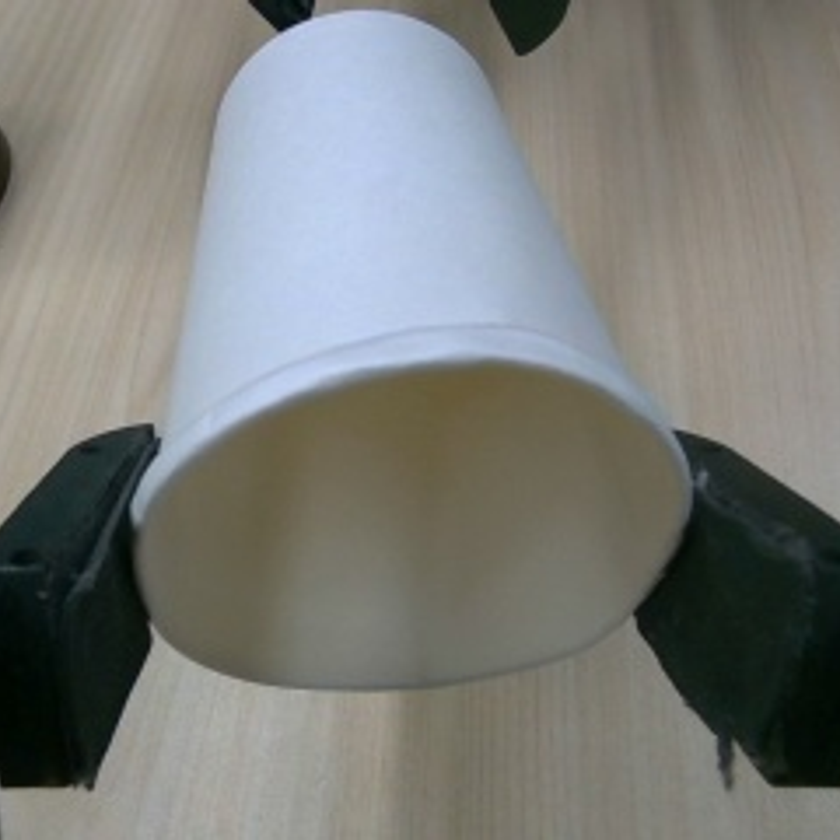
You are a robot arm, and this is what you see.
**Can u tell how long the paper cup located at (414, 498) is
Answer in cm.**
7.6

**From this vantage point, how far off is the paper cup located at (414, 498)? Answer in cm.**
7.4

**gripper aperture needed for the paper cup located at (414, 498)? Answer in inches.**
2.0

